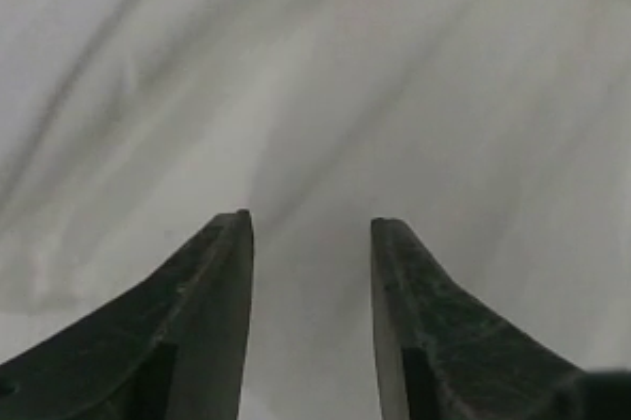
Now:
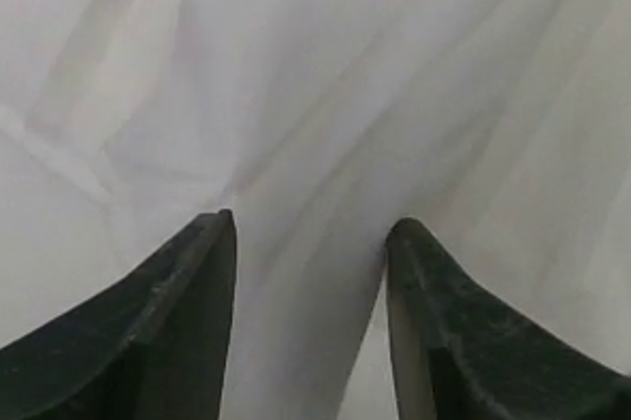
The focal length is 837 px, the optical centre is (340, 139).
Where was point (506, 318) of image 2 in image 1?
on the gripper
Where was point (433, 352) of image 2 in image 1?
on the gripper
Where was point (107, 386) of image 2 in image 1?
on the gripper
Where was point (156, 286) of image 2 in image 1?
on the gripper
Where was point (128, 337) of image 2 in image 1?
on the gripper
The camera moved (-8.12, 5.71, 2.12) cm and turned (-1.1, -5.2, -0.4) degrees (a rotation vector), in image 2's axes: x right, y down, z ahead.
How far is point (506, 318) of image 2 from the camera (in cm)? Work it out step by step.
Same point in image 1: it moves with the camera, so can't triangulate
Depth ~ 9.5 cm
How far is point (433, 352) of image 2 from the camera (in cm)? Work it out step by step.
Same point in image 1: it moves with the camera, so can't triangulate
Depth ~ 8.6 cm
